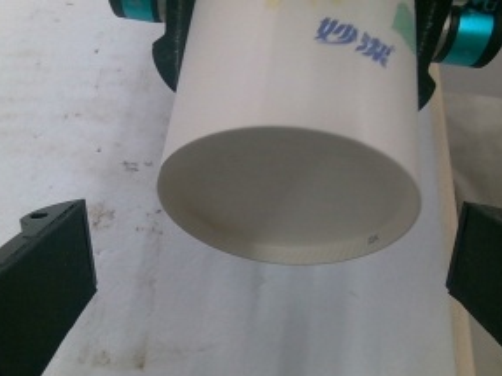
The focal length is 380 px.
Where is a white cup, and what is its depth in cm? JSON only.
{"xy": [289, 184], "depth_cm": 7.4}
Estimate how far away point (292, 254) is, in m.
0.097
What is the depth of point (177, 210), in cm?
8.8
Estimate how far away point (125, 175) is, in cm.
20.1
